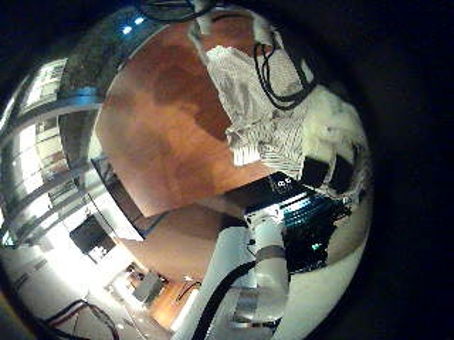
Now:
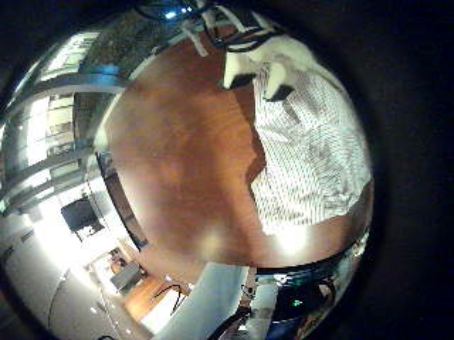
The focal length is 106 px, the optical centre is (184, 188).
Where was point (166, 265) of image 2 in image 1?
[182, 263]
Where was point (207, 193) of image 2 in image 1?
[163, 136]
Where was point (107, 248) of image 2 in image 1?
[123, 266]
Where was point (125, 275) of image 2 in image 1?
[146, 287]
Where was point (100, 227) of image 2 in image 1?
[112, 244]
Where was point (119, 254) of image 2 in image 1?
[137, 269]
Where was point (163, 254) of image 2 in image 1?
[176, 253]
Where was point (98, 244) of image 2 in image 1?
[114, 263]
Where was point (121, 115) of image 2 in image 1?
[105, 117]
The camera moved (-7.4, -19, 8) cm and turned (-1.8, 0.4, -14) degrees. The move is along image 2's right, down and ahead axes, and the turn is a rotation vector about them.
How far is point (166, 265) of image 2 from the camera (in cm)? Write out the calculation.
Same point in image 1: (182, 263)
Lens distortion: too large to triangulate
Depth ≈ 251.7 cm
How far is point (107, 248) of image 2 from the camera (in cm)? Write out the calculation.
Same point in image 1: (123, 266)
Lens distortion: too large to triangulate
Depth ≈ 522.5 cm
